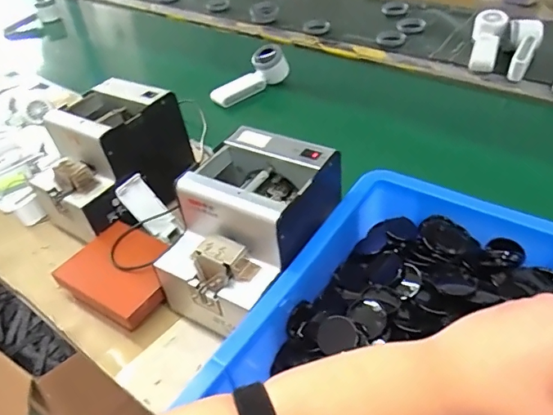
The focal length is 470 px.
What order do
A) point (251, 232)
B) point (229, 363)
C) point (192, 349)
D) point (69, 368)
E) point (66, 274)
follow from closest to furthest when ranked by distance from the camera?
1. point (229, 363)
2. point (251, 232)
3. point (192, 349)
4. point (66, 274)
5. point (69, 368)

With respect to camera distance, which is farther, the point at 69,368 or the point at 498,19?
the point at 498,19

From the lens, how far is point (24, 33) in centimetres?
131.6

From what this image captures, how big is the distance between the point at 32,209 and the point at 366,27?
1122 millimetres

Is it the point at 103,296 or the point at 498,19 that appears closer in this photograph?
the point at 103,296

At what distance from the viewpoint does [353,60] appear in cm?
95.8

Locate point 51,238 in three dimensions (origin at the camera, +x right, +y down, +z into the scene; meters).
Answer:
(-0.313, 0.043, 0.657)

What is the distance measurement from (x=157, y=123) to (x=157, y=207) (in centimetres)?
11.1

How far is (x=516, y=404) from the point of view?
270 millimetres

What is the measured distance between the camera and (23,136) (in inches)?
30.02

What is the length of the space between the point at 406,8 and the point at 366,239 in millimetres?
822

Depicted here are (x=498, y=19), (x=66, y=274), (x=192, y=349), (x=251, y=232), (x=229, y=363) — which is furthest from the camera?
(x=498, y=19)

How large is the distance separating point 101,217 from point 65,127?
0.123 m

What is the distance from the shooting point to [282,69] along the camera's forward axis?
916 millimetres

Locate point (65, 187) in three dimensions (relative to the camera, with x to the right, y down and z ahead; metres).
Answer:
(-0.265, -0.025, 0.591)

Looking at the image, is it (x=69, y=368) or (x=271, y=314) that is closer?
(x=271, y=314)

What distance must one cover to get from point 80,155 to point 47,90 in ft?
1.562

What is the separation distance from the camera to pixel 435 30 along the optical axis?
103.0cm

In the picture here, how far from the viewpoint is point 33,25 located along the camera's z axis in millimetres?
1325

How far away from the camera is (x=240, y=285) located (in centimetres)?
46.7

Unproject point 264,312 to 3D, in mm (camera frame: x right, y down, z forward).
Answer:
(-11, 94, 422)

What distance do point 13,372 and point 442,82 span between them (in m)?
1.192

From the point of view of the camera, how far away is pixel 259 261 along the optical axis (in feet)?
1.548
